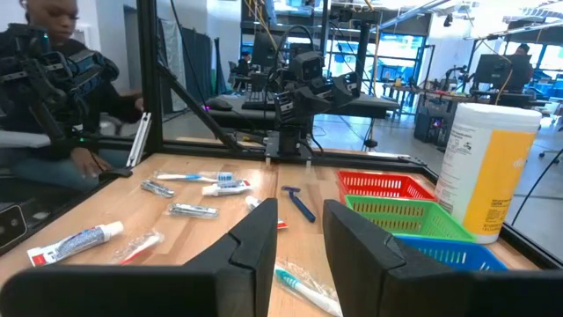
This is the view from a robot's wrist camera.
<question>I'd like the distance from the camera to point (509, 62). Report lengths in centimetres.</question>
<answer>351.5 cm</answer>
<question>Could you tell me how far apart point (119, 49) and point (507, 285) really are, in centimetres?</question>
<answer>502.3 cm</answer>
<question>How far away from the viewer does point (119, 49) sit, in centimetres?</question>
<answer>414.7 cm</answer>
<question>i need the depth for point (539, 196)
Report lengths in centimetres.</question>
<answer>278.9 cm</answer>
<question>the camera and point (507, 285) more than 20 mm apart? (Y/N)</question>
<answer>Y</answer>
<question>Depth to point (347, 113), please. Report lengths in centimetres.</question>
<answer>111.1 cm</answer>
